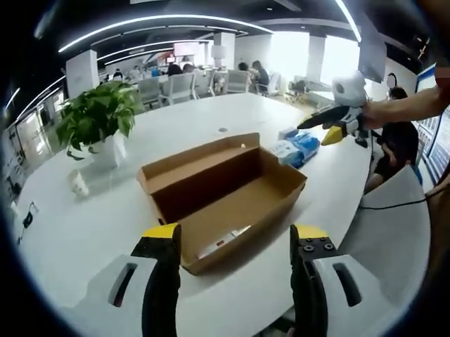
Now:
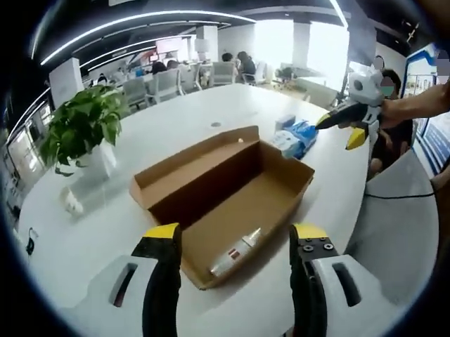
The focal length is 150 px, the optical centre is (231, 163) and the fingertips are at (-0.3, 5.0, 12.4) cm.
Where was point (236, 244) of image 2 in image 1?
[225, 236]
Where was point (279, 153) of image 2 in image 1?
[276, 160]
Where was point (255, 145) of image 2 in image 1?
[255, 151]
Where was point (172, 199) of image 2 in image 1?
[174, 188]
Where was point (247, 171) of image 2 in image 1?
[246, 174]
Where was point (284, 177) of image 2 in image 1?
[280, 182]
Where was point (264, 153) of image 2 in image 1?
[262, 159]
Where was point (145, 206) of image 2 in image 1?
[149, 191]
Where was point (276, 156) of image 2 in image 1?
[273, 163]
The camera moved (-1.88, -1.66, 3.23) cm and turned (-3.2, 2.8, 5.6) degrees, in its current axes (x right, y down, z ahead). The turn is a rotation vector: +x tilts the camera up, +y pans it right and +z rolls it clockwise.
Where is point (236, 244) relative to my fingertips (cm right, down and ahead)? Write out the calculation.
Match in image 1: (225, 236)
Lens distortion: too large to triangulate
Depth by eye: about 22.9 cm
Right of the camera: about 0.8 cm
Down from the camera: about 13.9 cm
From the fingertips = (right, down, depth) - fingertips = (0.8, 13.9, 22.9) - (-0.3, 5.0, 12.4) = (1.1, 8.9, 10.5) cm
Between the fingers? no
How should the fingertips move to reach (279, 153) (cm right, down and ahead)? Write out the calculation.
Match in image 1: (276, 160)
Lens distortion: small
With the camera's turn undone = (276, 160) rotated by (3.2, -2.8, -5.6) degrees = (267, 148)
Parallax in x = 267 - 279 = -12 px
Pixels from centre = 267 - 231 = 36 px
Depth = (focal length * move right - pixels from centre * move ahead) / parallax = (150 * (-1.88) - 36 * 3.23) / (-12) = (-282 - 116.28) / (-12) = -398.28 / (-12) = 33.2 cm
Right of the camera: about 11.1 cm
Down from the camera: about -2.3 cm
From the fingertips = (right, down, depth) - fingertips = (11.1, -2.3, 33.2) - (-0.3, 5.0, 12.4) = (11.4, -7.3, 20.8) cm
Between the fingers? no
